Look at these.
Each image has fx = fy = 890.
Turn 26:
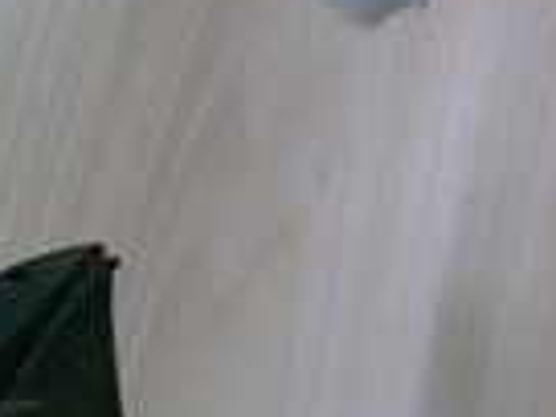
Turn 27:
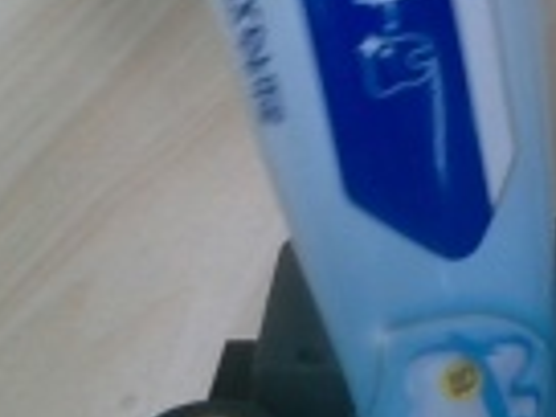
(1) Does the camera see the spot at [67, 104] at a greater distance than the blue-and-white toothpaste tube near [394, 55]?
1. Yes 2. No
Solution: 1.
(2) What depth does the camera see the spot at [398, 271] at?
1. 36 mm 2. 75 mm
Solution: 2.
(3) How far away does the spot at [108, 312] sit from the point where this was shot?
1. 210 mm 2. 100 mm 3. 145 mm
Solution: 1.
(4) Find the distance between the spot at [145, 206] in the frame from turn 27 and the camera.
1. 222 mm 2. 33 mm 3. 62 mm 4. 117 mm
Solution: 1.
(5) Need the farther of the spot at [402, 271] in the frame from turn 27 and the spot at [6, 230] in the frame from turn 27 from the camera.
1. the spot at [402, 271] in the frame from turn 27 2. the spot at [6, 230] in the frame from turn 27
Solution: 2.
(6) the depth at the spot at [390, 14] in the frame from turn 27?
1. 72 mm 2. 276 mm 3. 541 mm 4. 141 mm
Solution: 1.
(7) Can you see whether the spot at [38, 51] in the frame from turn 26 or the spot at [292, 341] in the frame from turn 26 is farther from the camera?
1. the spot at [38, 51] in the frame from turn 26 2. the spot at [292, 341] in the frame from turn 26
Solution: 1.
